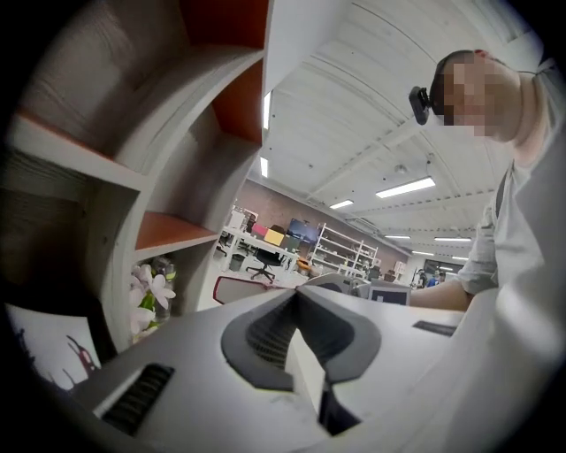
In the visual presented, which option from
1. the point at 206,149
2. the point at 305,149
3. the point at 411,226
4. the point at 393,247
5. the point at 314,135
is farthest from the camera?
the point at 393,247

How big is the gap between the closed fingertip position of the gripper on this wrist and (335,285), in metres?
0.153

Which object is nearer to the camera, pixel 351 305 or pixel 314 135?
pixel 351 305

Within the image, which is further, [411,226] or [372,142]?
[411,226]

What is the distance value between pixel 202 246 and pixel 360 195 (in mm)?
3984

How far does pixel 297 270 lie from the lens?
4.268 m

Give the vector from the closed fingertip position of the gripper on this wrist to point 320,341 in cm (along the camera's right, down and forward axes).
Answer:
(1.2, 2.4, -4.2)

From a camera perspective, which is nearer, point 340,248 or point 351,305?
point 351,305

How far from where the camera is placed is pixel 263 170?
3.746 meters

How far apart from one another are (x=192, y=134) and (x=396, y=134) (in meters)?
2.111

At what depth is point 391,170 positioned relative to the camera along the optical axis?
2029 mm

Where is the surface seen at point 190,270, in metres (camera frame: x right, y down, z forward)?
(-0.251, 0.120, 0.280)

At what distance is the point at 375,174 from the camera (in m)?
2.389

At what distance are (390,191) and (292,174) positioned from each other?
2.760 m

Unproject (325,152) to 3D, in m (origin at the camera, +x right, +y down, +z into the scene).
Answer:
(0.704, -1.417, 2.459)

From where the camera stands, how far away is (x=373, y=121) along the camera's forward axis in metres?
1.354

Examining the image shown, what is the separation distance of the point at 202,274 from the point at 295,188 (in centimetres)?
473.1

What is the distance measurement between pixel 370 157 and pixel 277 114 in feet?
5.623

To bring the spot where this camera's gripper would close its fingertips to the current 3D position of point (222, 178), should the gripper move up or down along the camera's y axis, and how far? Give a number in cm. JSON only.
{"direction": "up", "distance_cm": 16.7}

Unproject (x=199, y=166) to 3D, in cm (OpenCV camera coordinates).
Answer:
(-23.3, -14.5, 29.0)

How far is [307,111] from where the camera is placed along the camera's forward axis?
5.414 ft

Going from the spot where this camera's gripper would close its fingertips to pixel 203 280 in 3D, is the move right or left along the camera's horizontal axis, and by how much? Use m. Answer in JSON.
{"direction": "left", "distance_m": 0.229}

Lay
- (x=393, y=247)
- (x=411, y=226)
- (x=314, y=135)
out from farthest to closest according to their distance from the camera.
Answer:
(x=393, y=247) > (x=411, y=226) > (x=314, y=135)

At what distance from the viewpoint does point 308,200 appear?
4873mm

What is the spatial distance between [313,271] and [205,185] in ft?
13.524

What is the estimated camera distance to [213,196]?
0.302m

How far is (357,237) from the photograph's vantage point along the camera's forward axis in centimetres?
484.9
